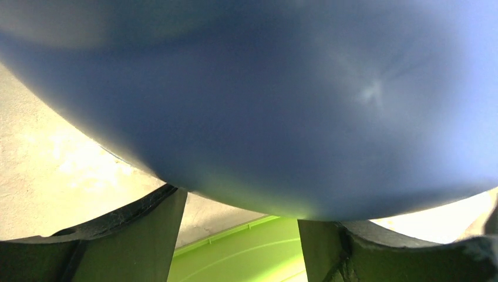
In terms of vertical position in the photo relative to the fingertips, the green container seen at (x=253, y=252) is further down.
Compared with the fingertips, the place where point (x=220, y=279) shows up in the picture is lower.
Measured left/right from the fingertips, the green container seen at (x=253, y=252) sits 0.8 cm right.
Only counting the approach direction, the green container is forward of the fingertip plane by 1.1 cm.
